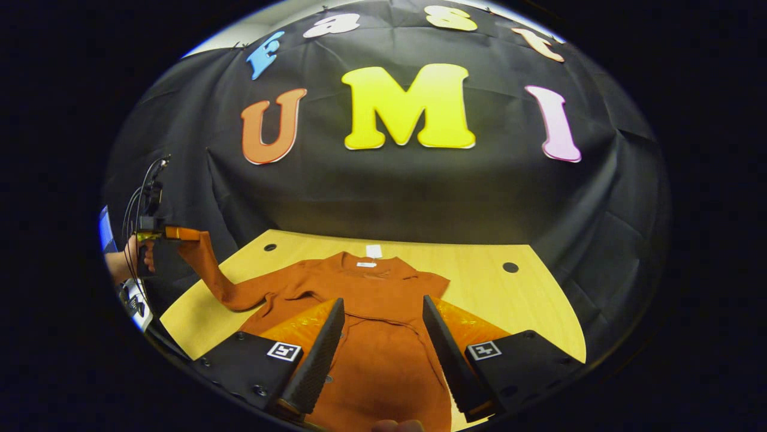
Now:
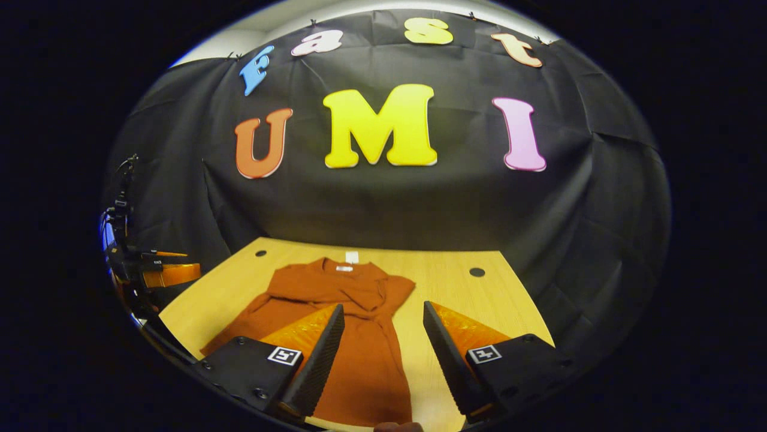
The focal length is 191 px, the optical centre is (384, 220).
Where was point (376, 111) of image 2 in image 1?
[405, 88]
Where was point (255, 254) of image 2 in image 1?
[264, 248]
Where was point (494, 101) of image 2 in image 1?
[527, 88]
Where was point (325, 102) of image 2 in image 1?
[344, 79]
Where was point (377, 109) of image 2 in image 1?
[406, 86]
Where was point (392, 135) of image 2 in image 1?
[424, 114]
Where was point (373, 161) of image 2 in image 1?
[401, 142]
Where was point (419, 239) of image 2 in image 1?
[448, 231]
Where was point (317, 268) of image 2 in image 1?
[336, 264]
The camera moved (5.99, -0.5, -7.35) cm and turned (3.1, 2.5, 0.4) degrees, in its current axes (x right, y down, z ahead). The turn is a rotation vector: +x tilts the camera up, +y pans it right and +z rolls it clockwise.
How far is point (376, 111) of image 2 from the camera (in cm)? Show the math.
Match in image 1: (405, 88)
Lens distortion: too large to triangulate
Depth ≈ 50.8 cm
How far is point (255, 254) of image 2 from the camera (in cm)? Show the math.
Match in image 1: (264, 248)
Lens distortion: too large to triangulate
Depth ≈ 68.0 cm
